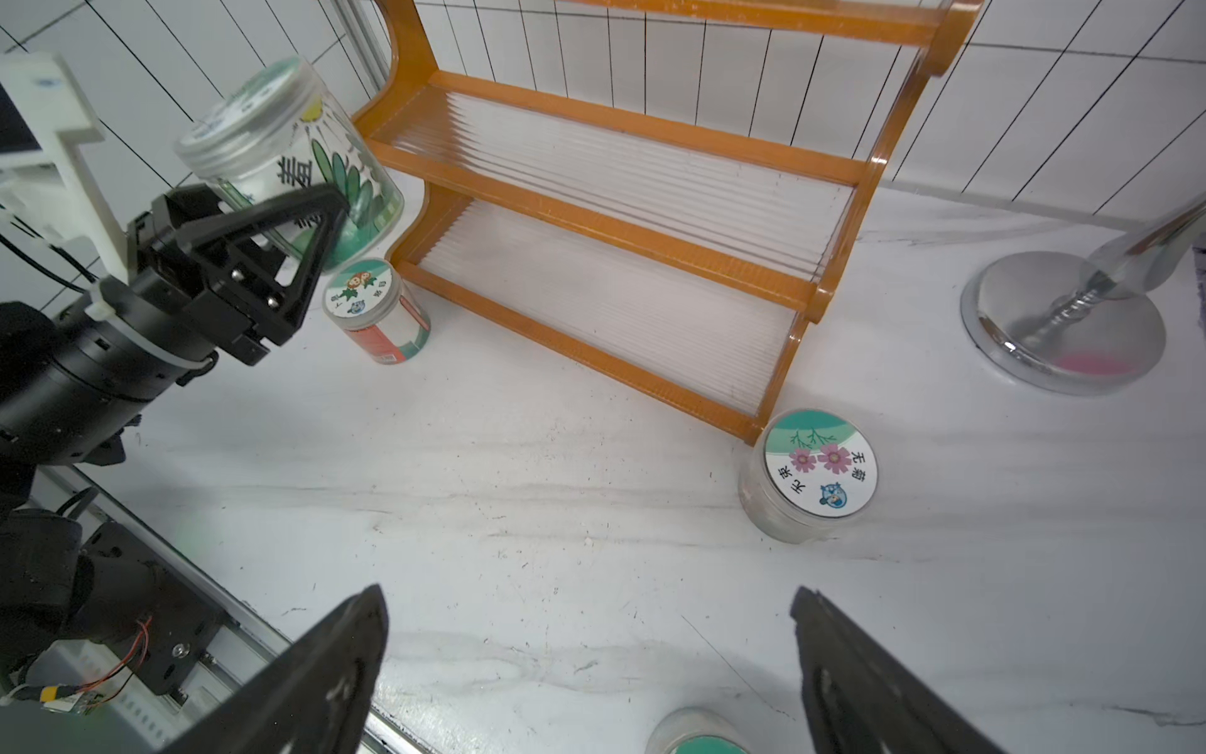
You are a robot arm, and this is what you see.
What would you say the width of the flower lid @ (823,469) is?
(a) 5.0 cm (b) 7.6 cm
b
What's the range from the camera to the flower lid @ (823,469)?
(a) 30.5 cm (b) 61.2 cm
a
